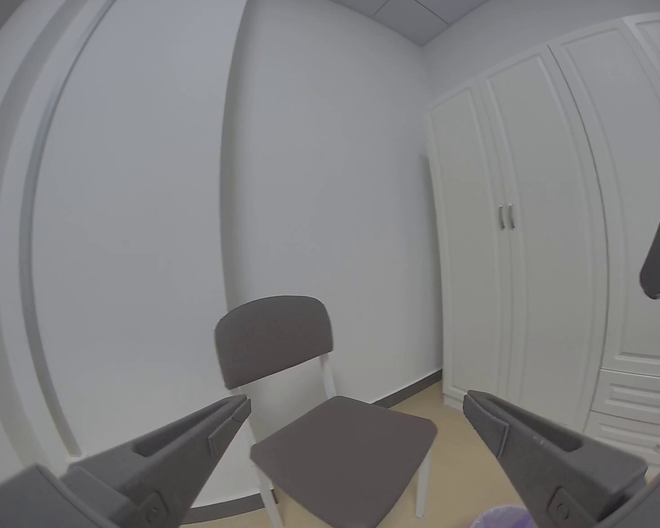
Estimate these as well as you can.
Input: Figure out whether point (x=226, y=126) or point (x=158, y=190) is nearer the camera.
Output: point (x=158, y=190)
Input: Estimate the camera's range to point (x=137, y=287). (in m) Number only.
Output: 0.542
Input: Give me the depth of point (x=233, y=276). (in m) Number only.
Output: 0.910
